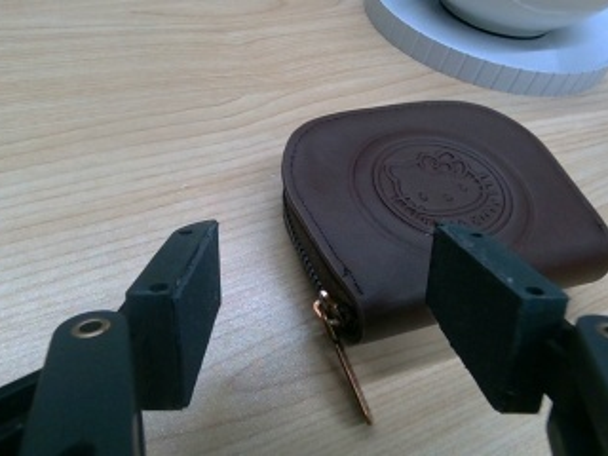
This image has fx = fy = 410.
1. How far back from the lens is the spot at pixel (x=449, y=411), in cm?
It's about 12.8 cm away.
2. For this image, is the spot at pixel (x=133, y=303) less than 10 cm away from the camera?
yes
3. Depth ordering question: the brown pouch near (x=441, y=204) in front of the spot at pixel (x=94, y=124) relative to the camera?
yes
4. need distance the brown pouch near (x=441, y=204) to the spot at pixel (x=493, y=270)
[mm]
Somewhere around 68 mm.
